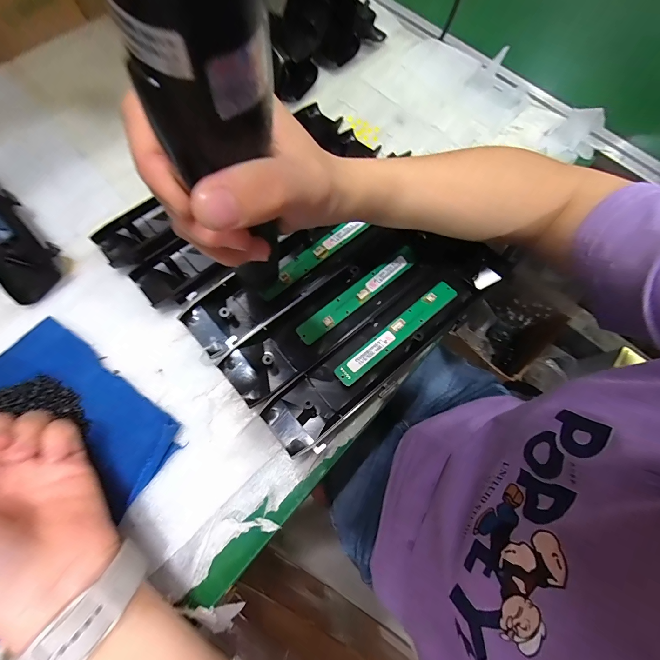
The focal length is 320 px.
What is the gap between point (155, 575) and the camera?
0.769ft

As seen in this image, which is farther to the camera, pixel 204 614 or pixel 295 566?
pixel 295 566

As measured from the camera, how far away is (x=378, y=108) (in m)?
0.39

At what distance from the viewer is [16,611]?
152 mm

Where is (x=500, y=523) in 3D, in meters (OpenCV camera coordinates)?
(0.118, 0.135, 0.225)

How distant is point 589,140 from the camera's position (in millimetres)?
390

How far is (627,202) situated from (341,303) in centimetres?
21.7

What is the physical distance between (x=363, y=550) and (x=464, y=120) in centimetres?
54.3

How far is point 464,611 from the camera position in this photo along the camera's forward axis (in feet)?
0.69

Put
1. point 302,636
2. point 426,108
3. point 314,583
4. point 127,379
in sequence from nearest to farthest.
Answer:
1. point 127,379
2. point 426,108
3. point 302,636
4. point 314,583

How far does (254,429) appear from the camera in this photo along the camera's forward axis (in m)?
0.27

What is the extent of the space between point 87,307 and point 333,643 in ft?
2.40

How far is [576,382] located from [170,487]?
33.4 centimetres

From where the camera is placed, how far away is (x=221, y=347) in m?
0.28

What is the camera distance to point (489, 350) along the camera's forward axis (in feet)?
3.39

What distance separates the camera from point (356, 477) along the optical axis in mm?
424

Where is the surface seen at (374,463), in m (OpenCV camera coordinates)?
(0.061, 0.182, 0.440)

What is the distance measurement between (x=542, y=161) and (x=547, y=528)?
0.871 feet

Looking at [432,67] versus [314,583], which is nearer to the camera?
[432,67]

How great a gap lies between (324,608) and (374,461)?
55.1 cm

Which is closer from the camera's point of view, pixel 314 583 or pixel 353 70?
pixel 353 70

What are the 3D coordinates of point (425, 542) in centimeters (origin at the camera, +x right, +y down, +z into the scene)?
(9.0, 20.2, 30.6)

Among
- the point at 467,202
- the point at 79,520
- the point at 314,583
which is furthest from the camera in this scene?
the point at 314,583
